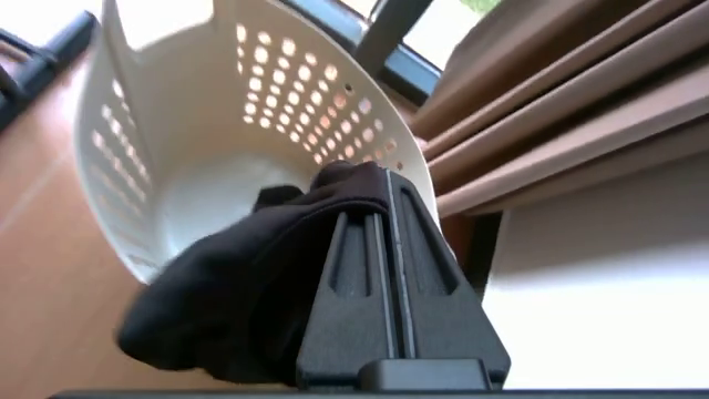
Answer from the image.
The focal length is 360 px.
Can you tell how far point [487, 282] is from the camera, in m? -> 0.772 m.
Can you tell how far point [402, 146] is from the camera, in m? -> 0.476 m.
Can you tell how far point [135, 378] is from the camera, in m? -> 0.544 m.
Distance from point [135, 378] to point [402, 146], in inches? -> 21.0 in.
